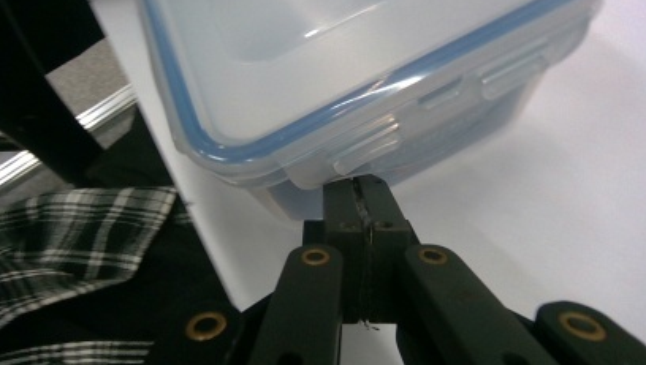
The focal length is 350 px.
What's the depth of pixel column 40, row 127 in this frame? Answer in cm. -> Close to 37.5 centimetres.
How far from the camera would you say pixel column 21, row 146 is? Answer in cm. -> Maybe 38.3 centimetres.
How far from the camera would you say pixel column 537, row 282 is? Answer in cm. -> Close to 12.2 centimetres.
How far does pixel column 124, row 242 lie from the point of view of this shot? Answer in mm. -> It's roughly 254 millimetres from the lens.
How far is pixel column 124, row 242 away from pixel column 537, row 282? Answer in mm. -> It comes to 260 millimetres.
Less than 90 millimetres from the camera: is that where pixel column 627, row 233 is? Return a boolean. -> false
